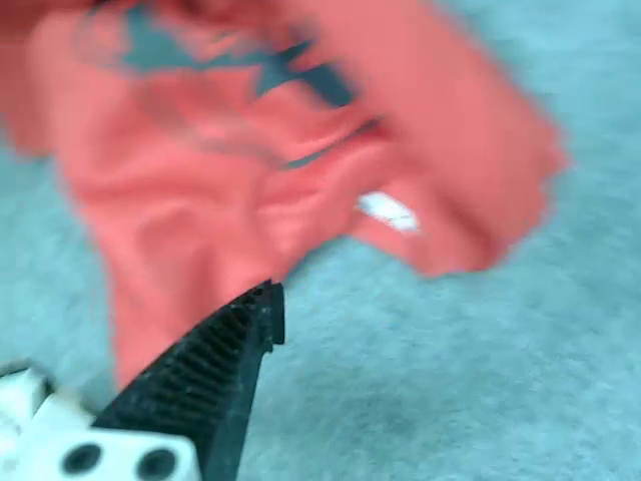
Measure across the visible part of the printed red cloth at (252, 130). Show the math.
True size ≈ 20.9 cm
Opposite edges: (67, 191), (487, 55)
Size in the image = √((487 - 67)² + (191 - 55)²) = 441 px
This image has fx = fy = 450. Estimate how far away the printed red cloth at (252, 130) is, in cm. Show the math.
Distance from the camera = focal length × true size / size in the image = 450 × 20.9 / 441 = 21.3 cm
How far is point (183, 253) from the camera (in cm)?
23.5
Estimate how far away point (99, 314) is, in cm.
25.2
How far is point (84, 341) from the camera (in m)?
0.258
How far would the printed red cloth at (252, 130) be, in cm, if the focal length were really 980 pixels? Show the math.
Distance from the camera = focal length × true size / size in the image = 980 × 20.9 / 441 = 46.4 cm
